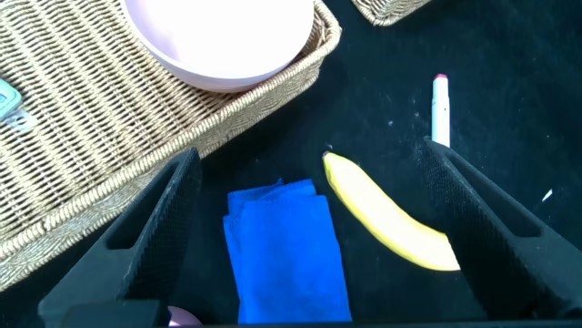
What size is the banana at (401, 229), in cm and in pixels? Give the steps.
Physical size ≈ 15.0 cm
Edges: (325, 169), (453, 270)
Size in pixels = √((453 - 325)² + (270 - 169)²) = 163 px
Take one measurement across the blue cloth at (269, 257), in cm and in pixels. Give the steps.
Physical size ≈ 9.1 cm
Edges: (231, 264), (338, 247)
Size in pixels = √((338 - 231)² + (264 - 247)²) = 108 px
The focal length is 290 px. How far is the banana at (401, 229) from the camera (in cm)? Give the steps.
Distance = focal length × physical size / size in pixels = 290 × 15.0 / 163 = 26.7 cm
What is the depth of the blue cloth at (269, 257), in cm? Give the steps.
Distance = focal length × physical size / size in pixels = 290 × 9.1 / 108 = 24.4 cm
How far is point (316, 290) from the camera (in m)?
0.238
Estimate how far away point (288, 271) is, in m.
0.231
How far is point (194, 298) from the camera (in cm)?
24.6
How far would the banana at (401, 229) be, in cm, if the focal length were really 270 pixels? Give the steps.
Distance = focal length × physical size / size in pixels = 270 × 15.0 / 163 = 24.8 cm
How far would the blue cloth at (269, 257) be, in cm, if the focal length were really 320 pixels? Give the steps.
Distance = focal length × physical size / size in pixels = 320 × 9.1 / 108 = 27.0 cm
